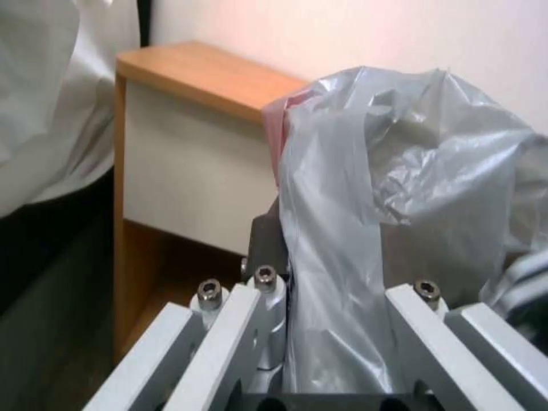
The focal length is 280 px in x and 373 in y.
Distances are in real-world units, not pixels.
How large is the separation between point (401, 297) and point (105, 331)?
0.626m

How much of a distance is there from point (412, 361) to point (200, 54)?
50.2 centimetres

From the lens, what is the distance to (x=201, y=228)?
0.385m

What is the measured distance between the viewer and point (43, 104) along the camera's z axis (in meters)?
0.205

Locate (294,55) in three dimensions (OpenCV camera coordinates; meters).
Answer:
(0.044, -0.249, 0.607)

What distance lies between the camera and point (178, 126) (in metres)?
0.337

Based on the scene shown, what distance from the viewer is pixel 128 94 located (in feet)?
1.070

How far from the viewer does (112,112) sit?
42.4 centimetres

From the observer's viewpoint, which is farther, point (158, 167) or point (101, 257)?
point (101, 257)

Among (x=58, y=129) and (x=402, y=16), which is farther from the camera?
(x=402, y=16)

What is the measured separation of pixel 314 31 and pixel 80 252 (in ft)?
1.908

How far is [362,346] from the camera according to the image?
93 millimetres

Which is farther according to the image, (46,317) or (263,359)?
(46,317)

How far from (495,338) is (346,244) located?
1.80 inches

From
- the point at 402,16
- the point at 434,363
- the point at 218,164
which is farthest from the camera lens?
the point at 402,16

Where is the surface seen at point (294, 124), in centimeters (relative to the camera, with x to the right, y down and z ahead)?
(0.8, -2.5, 11.4)

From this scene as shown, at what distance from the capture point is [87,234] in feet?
1.748

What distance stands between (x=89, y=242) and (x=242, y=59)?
42.4cm

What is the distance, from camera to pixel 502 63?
1.977 ft

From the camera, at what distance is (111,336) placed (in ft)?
1.809

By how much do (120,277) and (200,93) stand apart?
0.263 m

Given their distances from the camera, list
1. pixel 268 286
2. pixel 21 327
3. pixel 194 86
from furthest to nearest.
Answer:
pixel 21 327 → pixel 194 86 → pixel 268 286

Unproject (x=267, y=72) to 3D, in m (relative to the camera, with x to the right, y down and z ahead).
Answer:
(-0.015, -0.198, 0.547)
